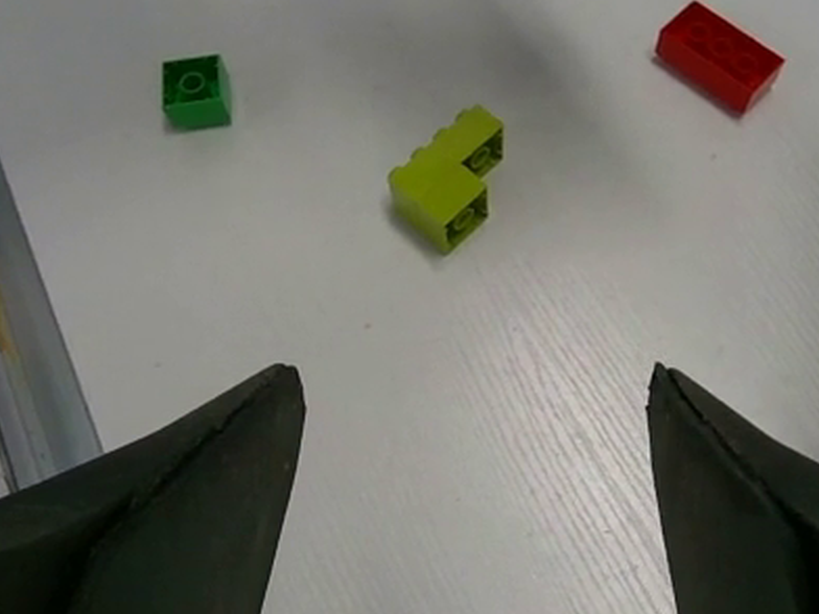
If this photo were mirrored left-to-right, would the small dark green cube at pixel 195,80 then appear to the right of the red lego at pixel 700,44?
yes
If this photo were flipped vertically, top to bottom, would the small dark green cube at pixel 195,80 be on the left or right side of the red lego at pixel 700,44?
left
